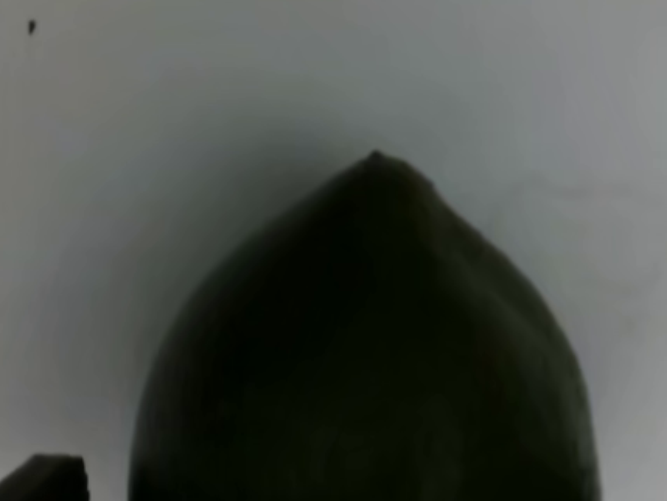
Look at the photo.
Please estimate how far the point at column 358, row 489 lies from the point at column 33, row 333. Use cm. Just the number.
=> 6.5
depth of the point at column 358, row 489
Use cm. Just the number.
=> 9.5
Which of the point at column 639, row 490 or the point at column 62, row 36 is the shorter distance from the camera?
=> point at column 62, row 36
